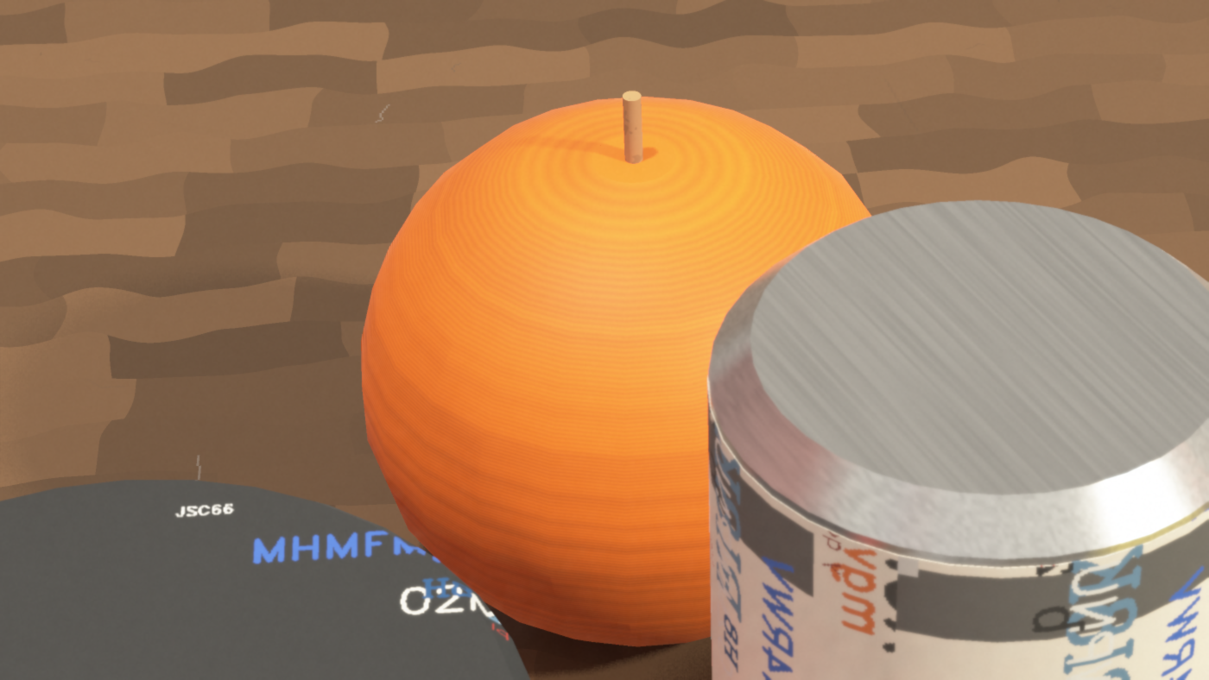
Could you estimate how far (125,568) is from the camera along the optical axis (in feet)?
1.019

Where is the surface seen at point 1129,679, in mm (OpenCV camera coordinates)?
(48, 31, 289)

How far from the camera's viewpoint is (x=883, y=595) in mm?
283

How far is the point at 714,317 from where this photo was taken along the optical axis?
16.21 inches

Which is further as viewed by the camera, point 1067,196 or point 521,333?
point 1067,196

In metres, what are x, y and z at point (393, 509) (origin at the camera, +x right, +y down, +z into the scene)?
(-0.033, 0.026, 0.483)

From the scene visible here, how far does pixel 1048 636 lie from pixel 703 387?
132 mm

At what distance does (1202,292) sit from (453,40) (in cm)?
30.6

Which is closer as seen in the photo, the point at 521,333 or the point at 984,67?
the point at 521,333

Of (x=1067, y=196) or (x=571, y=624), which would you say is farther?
(x=1067, y=196)

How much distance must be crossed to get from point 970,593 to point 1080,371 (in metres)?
0.025

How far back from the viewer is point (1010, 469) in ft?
0.919

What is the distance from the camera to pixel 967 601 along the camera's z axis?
0.280 metres

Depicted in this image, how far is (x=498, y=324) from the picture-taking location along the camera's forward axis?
41.6 cm

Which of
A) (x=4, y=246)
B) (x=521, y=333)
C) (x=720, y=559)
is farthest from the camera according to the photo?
(x=4, y=246)

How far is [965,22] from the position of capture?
23.15 inches

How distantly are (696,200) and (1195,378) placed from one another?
0.457 feet

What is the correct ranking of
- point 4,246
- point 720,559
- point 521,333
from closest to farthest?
point 720,559 < point 521,333 < point 4,246

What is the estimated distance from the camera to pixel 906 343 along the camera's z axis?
295 millimetres

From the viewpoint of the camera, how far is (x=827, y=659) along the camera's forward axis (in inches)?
11.49

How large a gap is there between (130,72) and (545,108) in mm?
79

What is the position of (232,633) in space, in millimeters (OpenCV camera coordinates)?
(-36, 28, 303)
